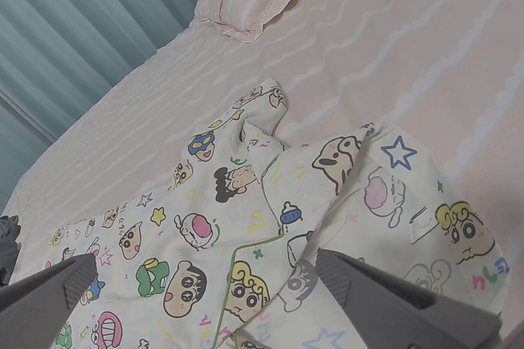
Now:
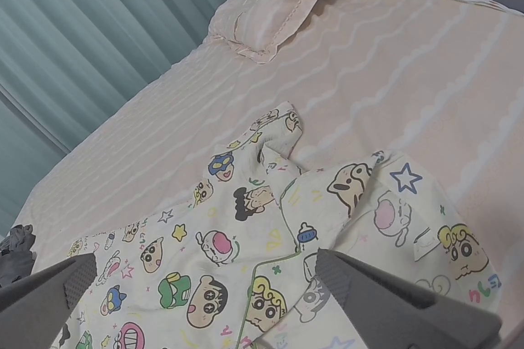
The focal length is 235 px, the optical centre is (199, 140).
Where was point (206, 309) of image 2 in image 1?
[184, 297]
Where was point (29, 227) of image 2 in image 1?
[15, 218]
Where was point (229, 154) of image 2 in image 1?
[211, 133]
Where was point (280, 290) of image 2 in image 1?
[262, 276]
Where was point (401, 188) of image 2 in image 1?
[394, 163]
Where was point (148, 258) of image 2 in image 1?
[126, 244]
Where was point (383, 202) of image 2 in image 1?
[373, 179]
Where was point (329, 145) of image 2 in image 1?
[315, 122]
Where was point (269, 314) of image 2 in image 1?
[250, 303]
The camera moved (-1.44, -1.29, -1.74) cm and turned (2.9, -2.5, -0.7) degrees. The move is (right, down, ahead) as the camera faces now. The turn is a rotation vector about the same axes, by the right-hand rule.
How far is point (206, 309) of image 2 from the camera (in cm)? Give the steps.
Match in image 1: (184, 297)
Lens distortion: too large to triangulate
Depth ~ 20.1 cm
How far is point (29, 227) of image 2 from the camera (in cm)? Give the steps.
Match in image 1: (15, 218)
Lens distortion: too large to triangulate
Depth ~ 81.4 cm
